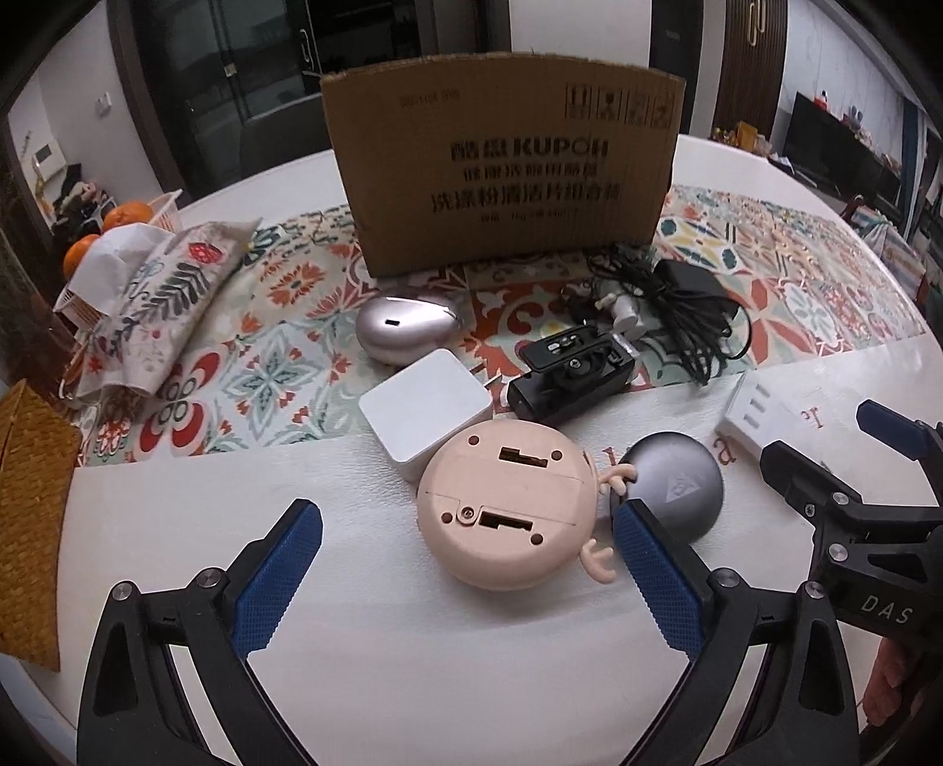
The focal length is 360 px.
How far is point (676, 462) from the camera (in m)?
0.134
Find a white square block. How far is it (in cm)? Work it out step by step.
Position in the image: (425, 406)
Opposite edges: (383, 447), (467, 369)
Size in the image = sqrt((467 - 383)^2 + (447 - 369)^2) = 115 px
True size: about 5.3 cm
Distance = focal length * true size / size in the image = 360 * 5.3 / 115 = 16.6 cm
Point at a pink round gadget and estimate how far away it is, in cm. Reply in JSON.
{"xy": [506, 506], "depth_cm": 12.3}
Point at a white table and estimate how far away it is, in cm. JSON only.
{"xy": [294, 471], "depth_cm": 17.4}
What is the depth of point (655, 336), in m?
0.206
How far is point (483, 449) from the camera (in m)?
0.138
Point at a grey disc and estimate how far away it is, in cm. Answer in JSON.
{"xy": [677, 482], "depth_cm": 12.9}
